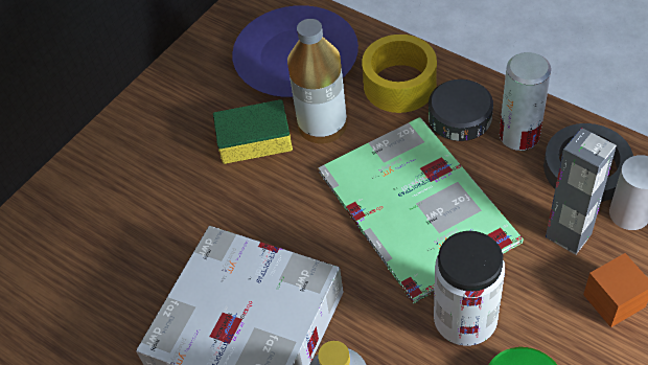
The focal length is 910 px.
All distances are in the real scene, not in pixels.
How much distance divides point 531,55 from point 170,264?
19.95 inches

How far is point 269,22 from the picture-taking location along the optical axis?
4.420 ft

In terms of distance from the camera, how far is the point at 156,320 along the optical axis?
39.88 inches

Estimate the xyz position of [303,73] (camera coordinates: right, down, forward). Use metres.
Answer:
(-0.025, -0.132, 1.118)

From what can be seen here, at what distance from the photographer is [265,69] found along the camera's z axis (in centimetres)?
130.2

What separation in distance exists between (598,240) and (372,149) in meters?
0.308

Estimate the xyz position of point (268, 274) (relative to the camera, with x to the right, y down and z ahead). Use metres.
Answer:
(-0.063, 0.104, 1.036)

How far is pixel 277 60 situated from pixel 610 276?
22.28 inches

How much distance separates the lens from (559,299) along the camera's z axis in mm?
1050

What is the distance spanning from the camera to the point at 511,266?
1.082 m

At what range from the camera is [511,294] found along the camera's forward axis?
1.059 metres

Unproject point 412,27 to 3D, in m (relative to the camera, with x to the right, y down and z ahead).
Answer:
(0.247, -0.433, 2.560)

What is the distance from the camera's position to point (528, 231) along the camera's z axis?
1109 millimetres

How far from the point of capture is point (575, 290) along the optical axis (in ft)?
3.462

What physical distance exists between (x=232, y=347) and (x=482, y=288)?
0.276m

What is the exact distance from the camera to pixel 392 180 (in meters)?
1.160

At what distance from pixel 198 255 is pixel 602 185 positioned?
465 millimetres

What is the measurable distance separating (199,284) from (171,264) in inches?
4.04
